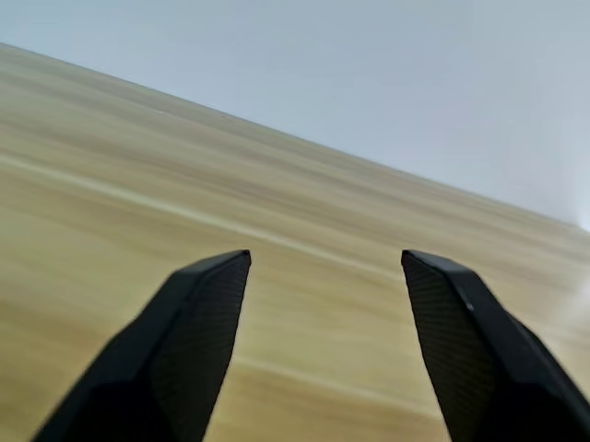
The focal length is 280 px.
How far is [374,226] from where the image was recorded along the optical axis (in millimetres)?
320

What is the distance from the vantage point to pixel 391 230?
32.3 centimetres

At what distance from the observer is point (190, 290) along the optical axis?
0.064 m

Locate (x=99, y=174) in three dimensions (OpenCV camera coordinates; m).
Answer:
(-0.178, -0.057, 0.251)

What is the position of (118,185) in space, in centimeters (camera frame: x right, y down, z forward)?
(-15.7, -4.6, 24.6)

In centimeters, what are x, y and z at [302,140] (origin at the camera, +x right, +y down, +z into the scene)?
(0.8, -16.1, 46.2)

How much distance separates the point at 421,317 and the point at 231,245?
0.554 feet

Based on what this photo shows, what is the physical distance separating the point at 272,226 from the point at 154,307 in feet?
0.664

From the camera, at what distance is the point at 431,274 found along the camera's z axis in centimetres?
7.6

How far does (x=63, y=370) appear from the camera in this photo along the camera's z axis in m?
0.128

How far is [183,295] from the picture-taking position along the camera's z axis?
0.207 feet

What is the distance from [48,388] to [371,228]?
28.2cm

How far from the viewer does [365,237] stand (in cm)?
29.4

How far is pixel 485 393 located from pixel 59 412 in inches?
2.95

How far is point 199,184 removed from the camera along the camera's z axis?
284 mm

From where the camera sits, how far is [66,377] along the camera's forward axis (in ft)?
0.414

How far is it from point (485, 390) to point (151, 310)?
0.229 ft

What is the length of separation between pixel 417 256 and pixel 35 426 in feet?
0.530
